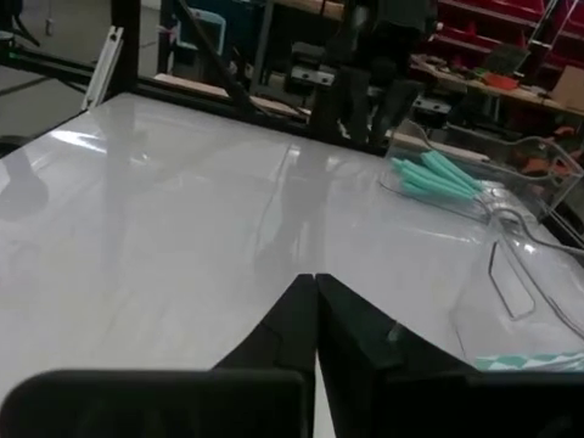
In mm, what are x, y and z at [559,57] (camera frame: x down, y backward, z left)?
(-1585, -3958, -2619)

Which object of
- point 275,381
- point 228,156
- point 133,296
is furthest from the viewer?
point 228,156

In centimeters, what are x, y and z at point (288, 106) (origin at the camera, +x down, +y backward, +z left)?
(-22.1, -77.4, 0.7)

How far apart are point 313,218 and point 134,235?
0.669 ft

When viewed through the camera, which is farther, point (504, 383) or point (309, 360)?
point (309, 360)

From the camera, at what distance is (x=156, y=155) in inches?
19.76

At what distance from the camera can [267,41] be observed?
8.777 feet

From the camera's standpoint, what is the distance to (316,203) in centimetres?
50.0

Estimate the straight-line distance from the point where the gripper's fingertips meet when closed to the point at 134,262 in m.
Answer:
0.26

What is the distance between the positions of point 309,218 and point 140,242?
0.645ft

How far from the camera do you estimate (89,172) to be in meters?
0.43

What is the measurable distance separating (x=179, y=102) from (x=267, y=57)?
7.431 ft

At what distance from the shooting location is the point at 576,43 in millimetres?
3867

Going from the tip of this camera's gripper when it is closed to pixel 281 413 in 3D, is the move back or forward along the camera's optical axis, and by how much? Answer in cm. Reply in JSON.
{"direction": "back", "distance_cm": 7.4}

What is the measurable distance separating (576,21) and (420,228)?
15.060 feet

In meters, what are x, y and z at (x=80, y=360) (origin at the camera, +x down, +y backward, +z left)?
(0.091, -0.244, 0.135)

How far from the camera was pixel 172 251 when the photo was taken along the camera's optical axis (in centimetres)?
35.5

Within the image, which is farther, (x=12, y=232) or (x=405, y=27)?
(x=405, y=27)

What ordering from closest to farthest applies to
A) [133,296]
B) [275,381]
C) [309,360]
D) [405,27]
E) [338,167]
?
[275,381] < [309,360] < [133,296] < [405,27] < [338,167]

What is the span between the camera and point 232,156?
0.56m

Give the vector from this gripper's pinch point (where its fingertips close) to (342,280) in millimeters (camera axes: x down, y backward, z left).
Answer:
(41, -275, -43)

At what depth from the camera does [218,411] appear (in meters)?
0.04

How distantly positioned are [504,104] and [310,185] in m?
3.24

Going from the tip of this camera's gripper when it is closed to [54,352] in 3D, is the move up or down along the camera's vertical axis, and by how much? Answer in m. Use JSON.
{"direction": "down", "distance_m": 0.067}

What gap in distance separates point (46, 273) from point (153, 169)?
0.671 ft

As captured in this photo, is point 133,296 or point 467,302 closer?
point 133,296

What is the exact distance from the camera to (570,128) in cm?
297.6
